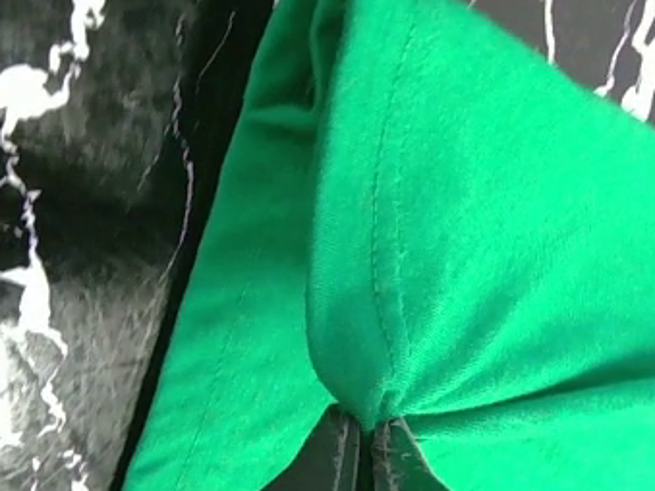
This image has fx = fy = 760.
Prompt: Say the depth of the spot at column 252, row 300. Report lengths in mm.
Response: 168

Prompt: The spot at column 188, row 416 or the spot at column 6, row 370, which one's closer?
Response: spot at column 6, row 370

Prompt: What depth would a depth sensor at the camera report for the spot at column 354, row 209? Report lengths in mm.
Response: 145

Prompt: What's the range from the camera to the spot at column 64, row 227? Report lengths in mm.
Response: 149

